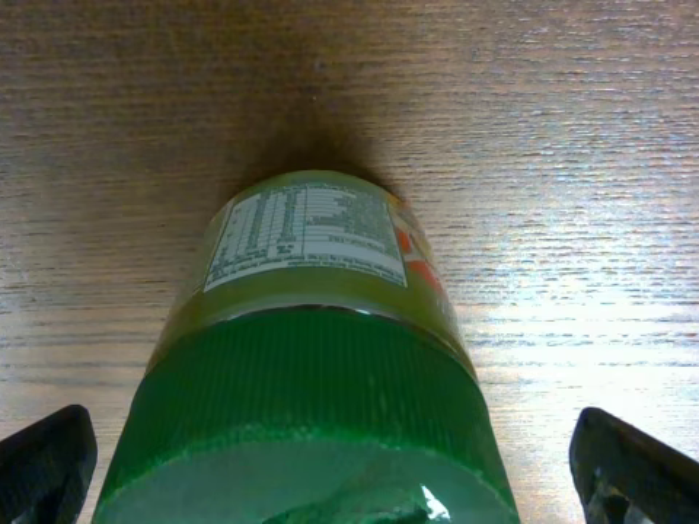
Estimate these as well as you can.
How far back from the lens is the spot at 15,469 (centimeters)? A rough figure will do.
It's 7 cm away.
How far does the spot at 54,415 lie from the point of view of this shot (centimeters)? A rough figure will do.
The depth is 8 cm.
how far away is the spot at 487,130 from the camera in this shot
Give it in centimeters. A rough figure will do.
Depth: 12 cm.
